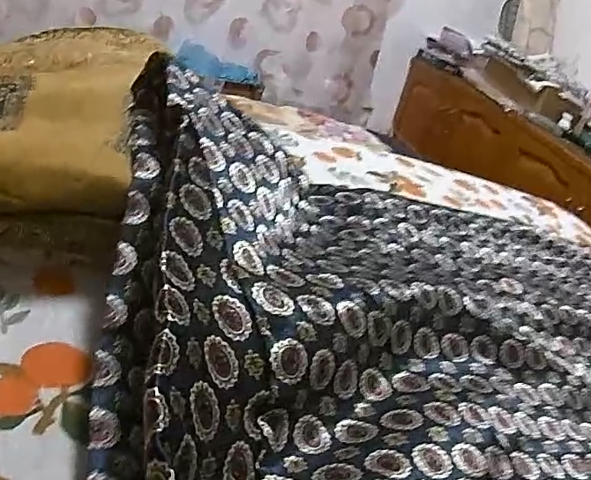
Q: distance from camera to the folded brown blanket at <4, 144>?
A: 0.199 m.
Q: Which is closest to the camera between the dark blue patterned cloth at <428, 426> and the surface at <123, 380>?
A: The surface at <123, 380>.
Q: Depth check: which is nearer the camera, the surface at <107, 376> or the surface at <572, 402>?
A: The surface at <107, 376>.
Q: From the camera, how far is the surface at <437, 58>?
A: 2.276 m.
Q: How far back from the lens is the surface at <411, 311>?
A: 0.237 m.
